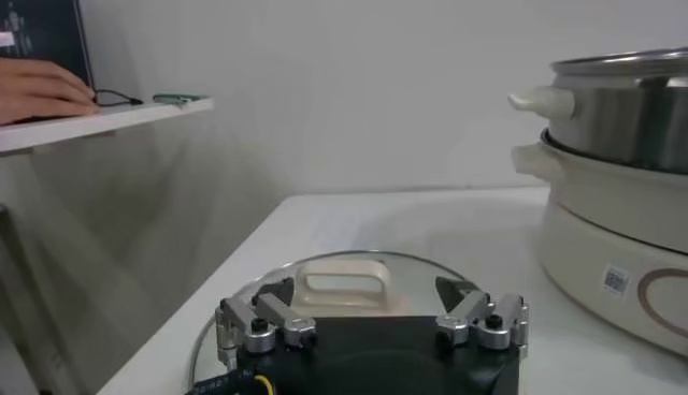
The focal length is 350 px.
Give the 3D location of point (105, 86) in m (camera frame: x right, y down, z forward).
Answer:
(-0.510, -0.241, 0.737)

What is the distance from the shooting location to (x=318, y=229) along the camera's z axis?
555 millimetres

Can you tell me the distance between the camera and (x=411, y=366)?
0.13 meters

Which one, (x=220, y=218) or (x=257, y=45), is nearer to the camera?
(x=257, y=45)

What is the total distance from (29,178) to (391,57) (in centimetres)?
89.7

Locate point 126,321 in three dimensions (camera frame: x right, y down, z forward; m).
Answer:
(-0.595, 0.324, 0.941)

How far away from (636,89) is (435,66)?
401mm

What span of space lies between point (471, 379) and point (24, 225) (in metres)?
1.16

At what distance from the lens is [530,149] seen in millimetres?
356

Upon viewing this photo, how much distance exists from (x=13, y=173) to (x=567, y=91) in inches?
44.69

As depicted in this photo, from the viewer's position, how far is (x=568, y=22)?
1.799ft

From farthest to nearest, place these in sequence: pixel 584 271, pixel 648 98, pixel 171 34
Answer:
pixel 171 34 → pixel 584 271 → pixel 648 98

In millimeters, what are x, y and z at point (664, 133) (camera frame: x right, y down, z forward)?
(211, -45, 232)

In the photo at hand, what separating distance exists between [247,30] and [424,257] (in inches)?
20.33

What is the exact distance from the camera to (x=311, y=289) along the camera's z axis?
0.33 metres

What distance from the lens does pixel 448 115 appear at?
0.63m

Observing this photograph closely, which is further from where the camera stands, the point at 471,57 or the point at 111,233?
the point at 111,233

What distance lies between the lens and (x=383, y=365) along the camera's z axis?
13.4cm

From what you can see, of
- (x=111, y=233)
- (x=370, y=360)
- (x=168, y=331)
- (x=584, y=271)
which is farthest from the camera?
(x=111, y=233)

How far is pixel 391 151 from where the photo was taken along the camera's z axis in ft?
2.20

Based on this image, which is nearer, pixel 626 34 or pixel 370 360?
pixel 370 360

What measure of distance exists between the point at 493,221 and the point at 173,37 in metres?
0.67

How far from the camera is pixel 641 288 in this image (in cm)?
26.8
